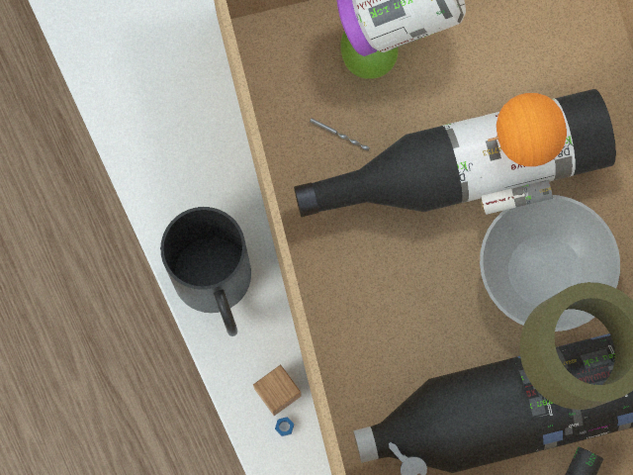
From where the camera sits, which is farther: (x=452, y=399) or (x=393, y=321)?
(x=393, y=321)

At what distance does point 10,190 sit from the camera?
94.67 inches

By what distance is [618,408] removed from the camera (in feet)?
4.66

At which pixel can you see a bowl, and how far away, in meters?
(546, 256), 1.529 meters

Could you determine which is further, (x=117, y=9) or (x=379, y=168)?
(x=117, y=9)

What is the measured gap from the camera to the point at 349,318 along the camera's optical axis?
59.87 inches

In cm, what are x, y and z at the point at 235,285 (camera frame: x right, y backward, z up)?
(-7.4, -145.9, -4.4)

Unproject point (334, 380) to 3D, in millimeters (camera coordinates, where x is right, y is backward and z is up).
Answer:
(17, -1507, -135)

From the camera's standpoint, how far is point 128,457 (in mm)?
2308

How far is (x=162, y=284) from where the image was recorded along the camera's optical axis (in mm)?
1533

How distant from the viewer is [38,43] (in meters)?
2.46

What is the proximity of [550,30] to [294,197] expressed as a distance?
308 millimetres

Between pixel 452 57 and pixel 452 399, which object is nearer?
pixel 452 399

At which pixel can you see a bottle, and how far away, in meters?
[464,163], 1.479 meters

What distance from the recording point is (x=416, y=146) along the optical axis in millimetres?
1484

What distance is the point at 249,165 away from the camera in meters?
1.56

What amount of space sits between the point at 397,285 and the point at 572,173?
19.7cm

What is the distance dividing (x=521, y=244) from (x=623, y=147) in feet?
0.47

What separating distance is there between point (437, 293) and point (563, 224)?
0.451 ft
